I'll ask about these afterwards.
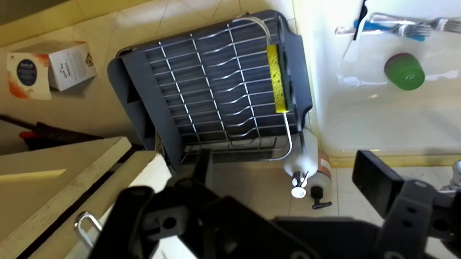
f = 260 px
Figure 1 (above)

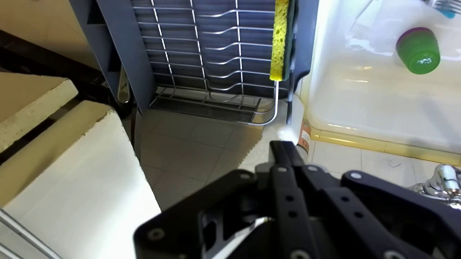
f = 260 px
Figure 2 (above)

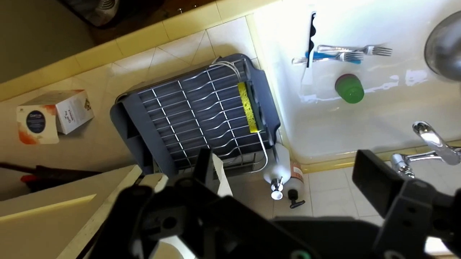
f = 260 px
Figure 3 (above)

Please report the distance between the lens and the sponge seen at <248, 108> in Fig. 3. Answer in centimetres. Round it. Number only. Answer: 59
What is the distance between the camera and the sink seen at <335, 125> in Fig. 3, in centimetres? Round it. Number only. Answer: 91
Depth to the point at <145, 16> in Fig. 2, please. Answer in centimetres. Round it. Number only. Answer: 54
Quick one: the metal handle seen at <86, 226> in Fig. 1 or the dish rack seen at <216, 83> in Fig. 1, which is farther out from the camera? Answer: dish rack
